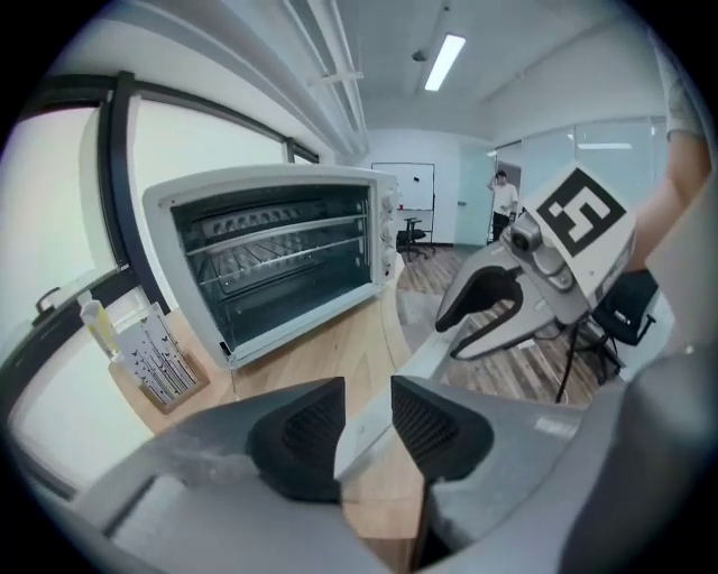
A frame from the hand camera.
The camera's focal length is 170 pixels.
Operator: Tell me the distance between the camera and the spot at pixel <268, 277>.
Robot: Somewhere near 17.4 inches.
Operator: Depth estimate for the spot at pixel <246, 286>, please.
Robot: The depth is 16.0 inches.
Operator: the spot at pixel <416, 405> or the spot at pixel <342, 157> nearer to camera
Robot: The spot at pixel <416, 405> is the nearer one.
